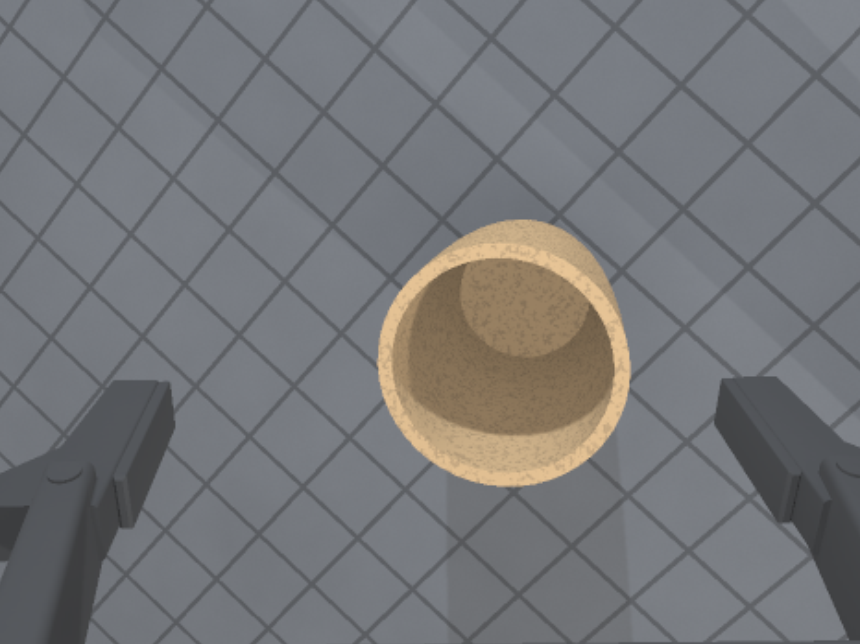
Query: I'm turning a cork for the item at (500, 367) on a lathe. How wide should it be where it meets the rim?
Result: Approx. 0.05 m.
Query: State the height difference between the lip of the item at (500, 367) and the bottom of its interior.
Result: Approx. 0.08 m.
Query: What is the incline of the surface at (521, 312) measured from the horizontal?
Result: Approx. 0°.
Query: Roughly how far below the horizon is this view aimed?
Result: Approx. 73°.
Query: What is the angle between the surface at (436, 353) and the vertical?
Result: Approx. 3°.
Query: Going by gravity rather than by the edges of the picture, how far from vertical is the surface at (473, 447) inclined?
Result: Approx. 0°.
